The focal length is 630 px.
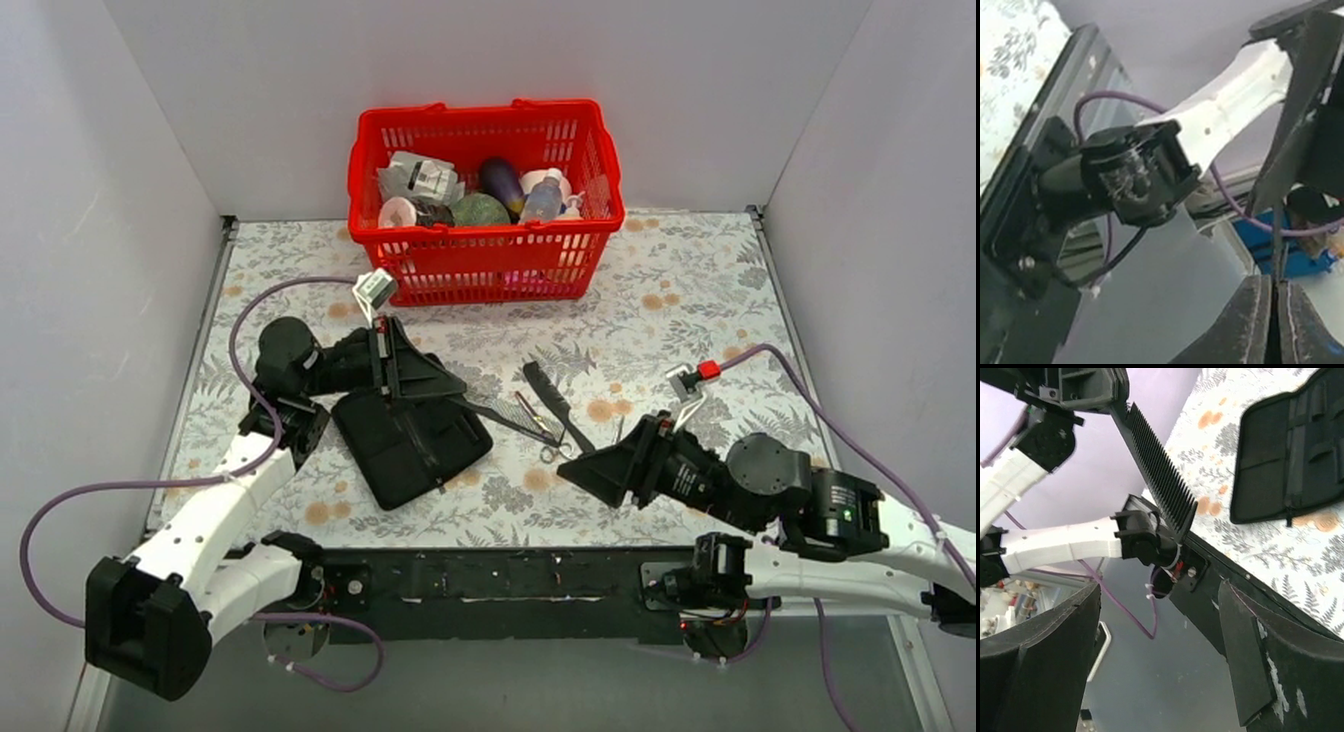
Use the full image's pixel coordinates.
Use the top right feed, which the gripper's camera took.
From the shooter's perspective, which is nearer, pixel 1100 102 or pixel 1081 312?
pixel 1081 312

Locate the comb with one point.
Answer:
(1274,363)

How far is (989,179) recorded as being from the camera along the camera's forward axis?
566 mm

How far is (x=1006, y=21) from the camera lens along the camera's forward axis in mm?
665

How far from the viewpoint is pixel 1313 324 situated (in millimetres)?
104

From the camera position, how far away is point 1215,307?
2.927ft

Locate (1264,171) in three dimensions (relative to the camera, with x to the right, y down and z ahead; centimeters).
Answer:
(5.1, -0.5, 30.4)

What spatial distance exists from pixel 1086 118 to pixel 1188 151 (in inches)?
8.34

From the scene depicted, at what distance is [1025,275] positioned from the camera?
558 millimetres

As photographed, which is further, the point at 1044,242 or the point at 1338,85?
the point at 1044,242

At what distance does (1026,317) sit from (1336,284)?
2439 mm

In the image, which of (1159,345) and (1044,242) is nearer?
(1044,242)

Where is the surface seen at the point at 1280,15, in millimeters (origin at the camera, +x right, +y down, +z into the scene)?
(141, -197, 736)

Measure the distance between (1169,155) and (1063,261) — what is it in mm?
155

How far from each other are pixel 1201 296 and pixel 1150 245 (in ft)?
0.435

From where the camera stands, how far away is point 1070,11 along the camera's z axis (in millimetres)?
806

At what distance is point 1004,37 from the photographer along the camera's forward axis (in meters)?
0.657

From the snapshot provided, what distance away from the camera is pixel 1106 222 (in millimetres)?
706
